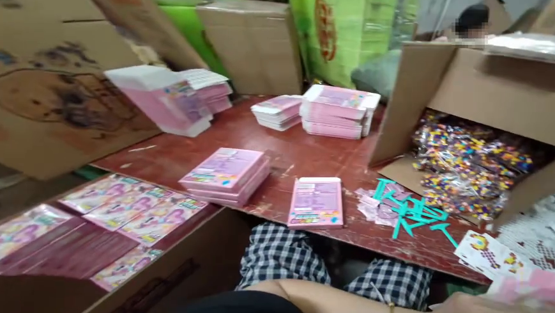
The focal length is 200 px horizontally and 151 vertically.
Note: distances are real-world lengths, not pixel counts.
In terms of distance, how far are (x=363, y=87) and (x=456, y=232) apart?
987 millimetres

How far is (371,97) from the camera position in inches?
28.02

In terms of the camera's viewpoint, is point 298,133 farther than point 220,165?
Yes

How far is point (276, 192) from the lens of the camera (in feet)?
2.031

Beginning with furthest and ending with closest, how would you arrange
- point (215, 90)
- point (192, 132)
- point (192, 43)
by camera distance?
point (192, 43)
point (215, 90)
point (192, 132)

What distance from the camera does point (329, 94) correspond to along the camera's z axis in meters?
0.774

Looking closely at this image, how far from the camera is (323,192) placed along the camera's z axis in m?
0.543

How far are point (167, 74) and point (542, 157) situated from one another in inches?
46.04

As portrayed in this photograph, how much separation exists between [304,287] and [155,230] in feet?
1.767

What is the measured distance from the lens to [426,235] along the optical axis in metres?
0.387

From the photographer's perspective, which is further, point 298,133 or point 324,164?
point 298,133

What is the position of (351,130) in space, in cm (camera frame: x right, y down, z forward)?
(26.8, -13.6, 73.8)

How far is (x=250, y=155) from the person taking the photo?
63.2 cm

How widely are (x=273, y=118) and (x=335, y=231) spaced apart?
61.9 centimetres

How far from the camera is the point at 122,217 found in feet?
2.416

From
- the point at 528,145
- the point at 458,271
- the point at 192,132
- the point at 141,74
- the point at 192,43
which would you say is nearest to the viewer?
the point at 458,271

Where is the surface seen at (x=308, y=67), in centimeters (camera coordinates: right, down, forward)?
(19.7, -68.6, 130.5)

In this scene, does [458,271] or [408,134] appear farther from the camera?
[408,134]

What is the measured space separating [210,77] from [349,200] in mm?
874

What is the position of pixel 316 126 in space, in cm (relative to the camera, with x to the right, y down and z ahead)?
(14.6, -15.0, 79.7)

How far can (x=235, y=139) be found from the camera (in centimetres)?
94.5

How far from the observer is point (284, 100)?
0.945 metres

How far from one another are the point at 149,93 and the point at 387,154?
772 mm
